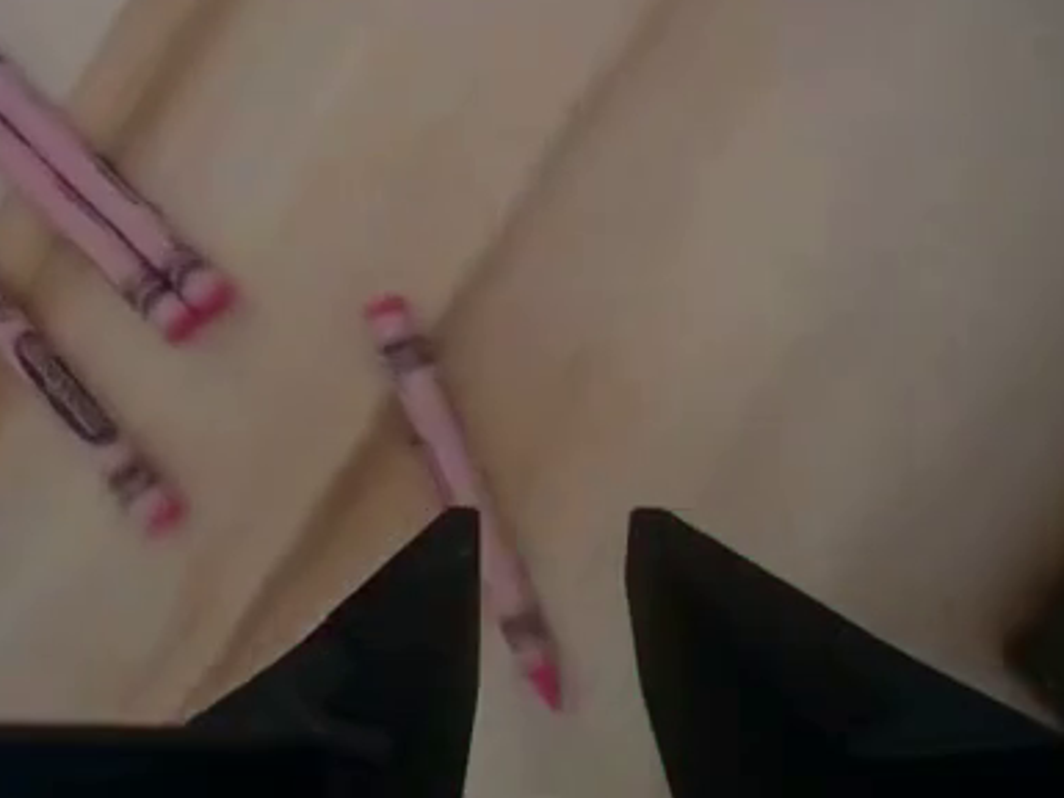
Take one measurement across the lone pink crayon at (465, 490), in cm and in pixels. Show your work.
True span ~ 9.3 cm
Opposite edges: (383, 296), (557, 708)
Span in pixels = sqrt((557 - 383)**2 + (708 - 296)**2) = 447 px
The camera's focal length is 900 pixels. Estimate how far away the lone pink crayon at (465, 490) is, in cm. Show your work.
Depth = focal length * true span / span in pixels = 900 * 9.3 / 447 = 18.7 cm
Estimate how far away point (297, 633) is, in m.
0.190
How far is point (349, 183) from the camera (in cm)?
18.7
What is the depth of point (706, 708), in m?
0.079
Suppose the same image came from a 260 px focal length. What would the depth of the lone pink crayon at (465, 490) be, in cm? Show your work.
Depth = focal length * true span / span in pixels = 260 * 9.3 / 447 = 5.4 cm
